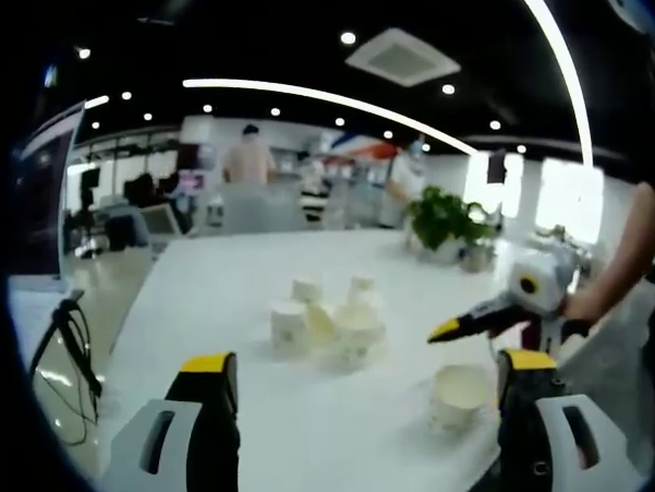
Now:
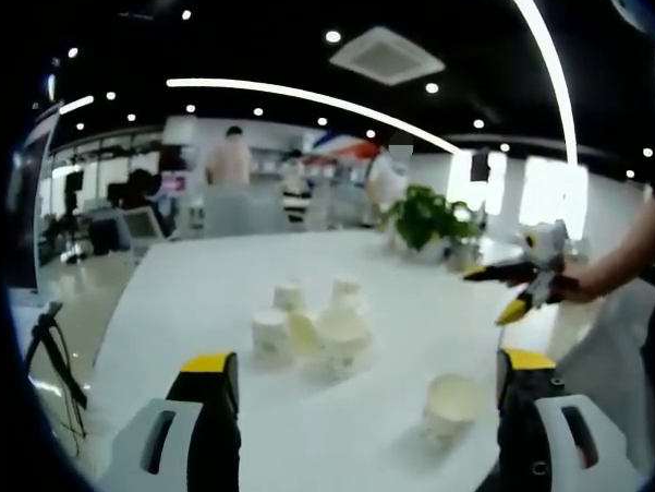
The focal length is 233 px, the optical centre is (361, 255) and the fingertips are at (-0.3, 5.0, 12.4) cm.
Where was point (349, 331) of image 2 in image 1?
[364, 324]
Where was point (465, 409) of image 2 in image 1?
[477, 397]
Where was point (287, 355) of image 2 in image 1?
[303, 344]
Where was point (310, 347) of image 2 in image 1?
[326, 338]
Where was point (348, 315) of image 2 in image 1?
[363, 310]
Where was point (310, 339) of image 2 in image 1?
[326, 330]
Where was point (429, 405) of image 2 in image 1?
[437, 394]
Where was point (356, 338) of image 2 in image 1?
[371, 330]
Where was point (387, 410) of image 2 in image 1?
[397, 400]
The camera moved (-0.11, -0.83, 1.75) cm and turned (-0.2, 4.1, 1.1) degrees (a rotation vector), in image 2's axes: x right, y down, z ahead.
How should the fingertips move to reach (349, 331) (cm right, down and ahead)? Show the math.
Same point in image 1: (364, 324)
Lens distortion: small
Corrected for the turn = (364, 324) rotated by (0.2, -4.1, -1.1) degrees = (349, 323)
Disparity in y = 323 - 331 = -8 px, too small to triangulate
Estimated depth ≈ 30.2 cm
Right of the camera ≈ -1.5 cm
Down from the camera ≈ 10.2 cm
From the fingertips = (right, down, depth) - fingertips = (-1.5, 10.2, 30.2) - (-0.3, 5.0, 12.4) = (-1.2, 5.2, 17.8) cm
If I closed now, would that point be between the fingertips? no
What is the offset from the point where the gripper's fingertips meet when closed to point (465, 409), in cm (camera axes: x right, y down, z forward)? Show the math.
Same point in image 1: (477, 397)
Lens distortion: too large to triangulate
Estimated depth ≈ 17.5 cm
Right of the camera ≈ 10.3 cm
Down from the camera ≈ 15.1 cm
From the fingertips = (right, down, depth) - fingertips = (10.3, 15.1, 17.5) - (-0.3, 5.0, 12.4) = (10.6, 10.1, 5.1) cm
If I closed now, would that point be between the fingertips? no
